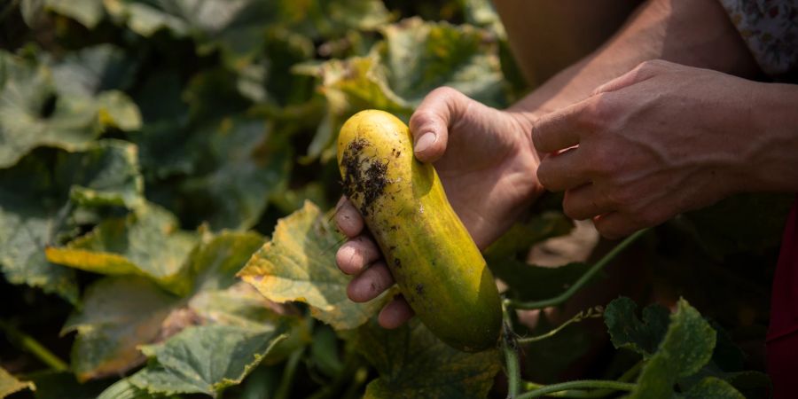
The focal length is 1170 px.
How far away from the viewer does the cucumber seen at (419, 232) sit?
From where the picture was taken, the cucumber seen at (419, 232) is about 30 inches away.
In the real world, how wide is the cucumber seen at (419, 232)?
Side to side, the width of the cucumber seen at (419, 232) is about 2 inches.
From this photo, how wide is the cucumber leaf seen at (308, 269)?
For the cucumber leaf seen at (308, 269), the width is 4 inches.
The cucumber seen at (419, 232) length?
Physically, the cucumber seen at (419, 232) is about 7 inches in length.
